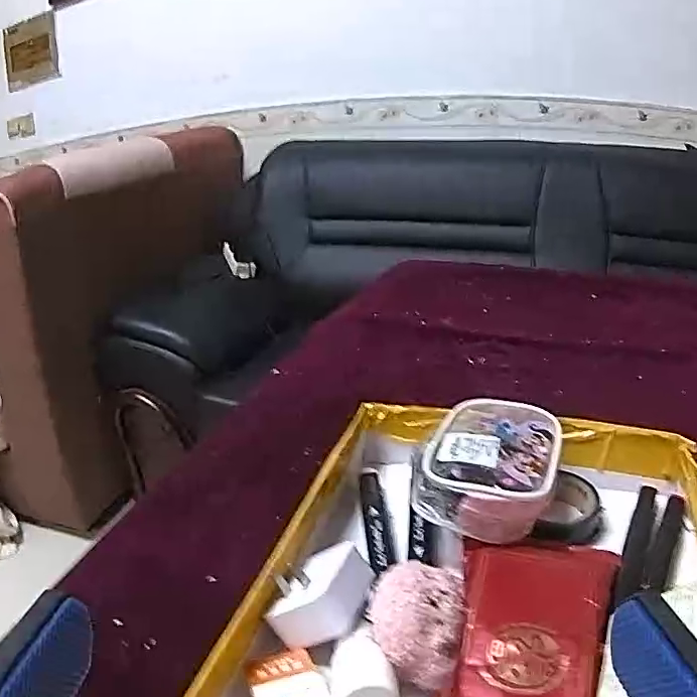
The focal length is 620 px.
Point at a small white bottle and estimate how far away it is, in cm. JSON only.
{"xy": [366, 675], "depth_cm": 23.2}
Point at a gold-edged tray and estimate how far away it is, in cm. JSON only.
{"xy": [194, 690], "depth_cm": 21.8}
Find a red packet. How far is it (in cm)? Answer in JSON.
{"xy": [527, 675], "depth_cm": 23.1}
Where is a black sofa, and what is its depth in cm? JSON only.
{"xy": [517, 222], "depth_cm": 151.2}
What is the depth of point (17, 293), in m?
1.18
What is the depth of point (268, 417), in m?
0.48
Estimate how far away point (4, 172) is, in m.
2.23
